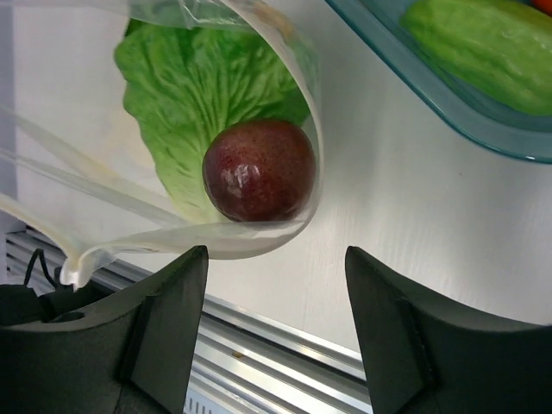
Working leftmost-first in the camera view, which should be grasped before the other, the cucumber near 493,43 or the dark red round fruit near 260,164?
the dark red round fruit
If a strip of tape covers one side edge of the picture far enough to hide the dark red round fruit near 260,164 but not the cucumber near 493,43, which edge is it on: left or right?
left
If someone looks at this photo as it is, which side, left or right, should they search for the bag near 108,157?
left
